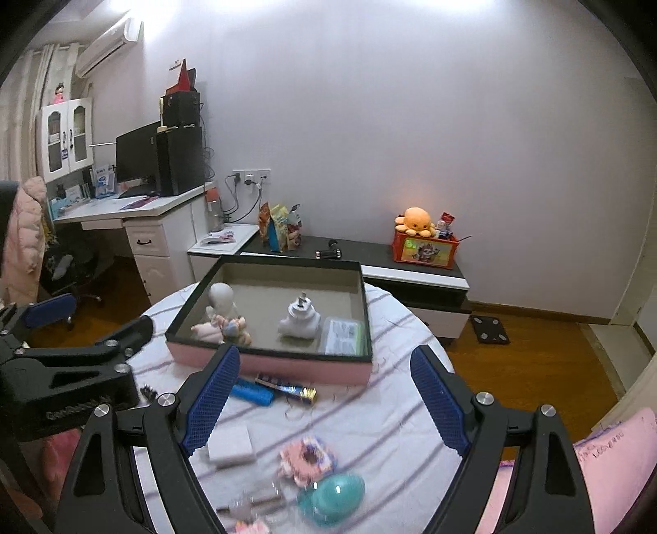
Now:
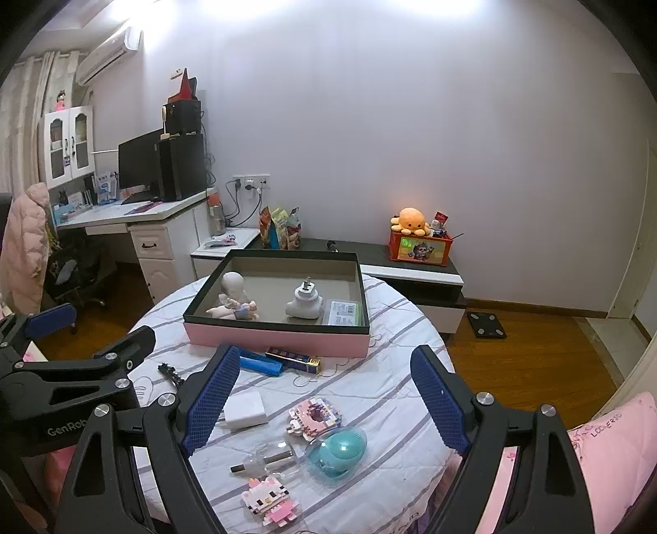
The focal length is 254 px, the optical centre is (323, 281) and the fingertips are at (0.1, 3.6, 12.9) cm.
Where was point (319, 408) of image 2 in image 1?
[312, 451]
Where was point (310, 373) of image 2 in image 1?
[304, 403]
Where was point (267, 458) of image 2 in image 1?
[254, 501]
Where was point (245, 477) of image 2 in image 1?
[232, 518]
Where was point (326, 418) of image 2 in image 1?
[320, 461]
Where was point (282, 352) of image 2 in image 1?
[273, 379]
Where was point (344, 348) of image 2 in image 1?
[343, 376]
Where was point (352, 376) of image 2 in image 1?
[350, 408]
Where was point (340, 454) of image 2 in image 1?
[334, 502]
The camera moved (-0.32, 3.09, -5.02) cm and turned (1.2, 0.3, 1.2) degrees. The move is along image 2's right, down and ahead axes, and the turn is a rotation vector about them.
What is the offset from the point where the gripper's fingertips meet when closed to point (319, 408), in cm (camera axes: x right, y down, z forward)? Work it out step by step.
In image 1: (312, 451)
Lens distortion: too large to triangulate
Depth ≈ 26.1 cm
Right of the camera ≈ -0.5 cm
Down from the camera ≈ 14.4 cm
Offset = (right, down, depth) - fingertips = (-0.5, 14.4, 26.1) - (0.1, 3.6, 12.9) = (-0.6, 10.8, 13.2) cm
Between the fingers? no
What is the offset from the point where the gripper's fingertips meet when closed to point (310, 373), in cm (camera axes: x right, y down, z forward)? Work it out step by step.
In image 1: (304, 403)
Lens distortion: too large to triangulate
Depth ≈ 33.2 cm
Right of the camera ≈ -1.8 cm
Down from the camera ≈ 12.5 cm
Offset = (right, down, depth) - fingertips = (-1.8, 12.5, 33.2) - (0.1, 3.6, 12.9) = (-1.9, 8.9, 20.3) cm
Between the fingers? no
